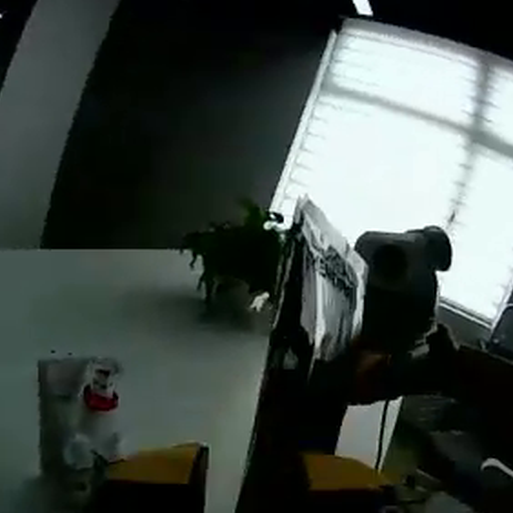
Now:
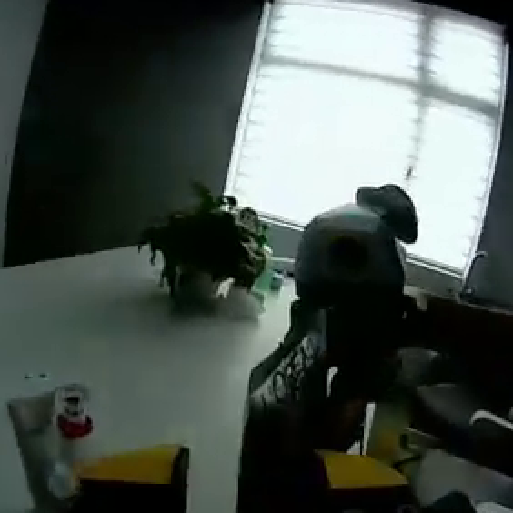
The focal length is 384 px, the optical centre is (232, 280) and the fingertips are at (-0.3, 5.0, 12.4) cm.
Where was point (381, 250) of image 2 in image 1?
[419, 262]
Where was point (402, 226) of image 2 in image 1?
[440, 256]
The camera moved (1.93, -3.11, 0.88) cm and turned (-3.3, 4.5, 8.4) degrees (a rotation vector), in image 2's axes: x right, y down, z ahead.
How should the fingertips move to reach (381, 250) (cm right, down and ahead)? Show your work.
Same point in image 1: (419, 262)
Lens distortion: too large to triangulate
Depth by eye ≈ 23.2 cm
Right of the camera ≈ 9.5 cm
Down from the camera ≈ -1.9 cm
From the fingertips = (right, down, depth) - fingertips = (9.5, -1.9, 23.2) - (-0.3, 5.0, 12.4) = (9.8, -6.9, 10.8) cm
If I closed now, would that point be between the fingertips? no
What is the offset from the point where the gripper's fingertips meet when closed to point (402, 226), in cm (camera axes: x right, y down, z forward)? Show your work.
Same point in image 1: (440, 256)
Lens distortion: too large to triangulate
Depth by eye ≈ 24.4 cm
Right of the camera ≈ 11.7 cm
Down from the camera ≈ -3.7 cm
From the fingertips = (right, down, depth) - fingertips = (11.7, -3.7, 24.4) - (-0.3, 5.0, 12.4) = (12.0, -8.7, 12.0) cm
If I closed now, would that point be between the fingertips? no
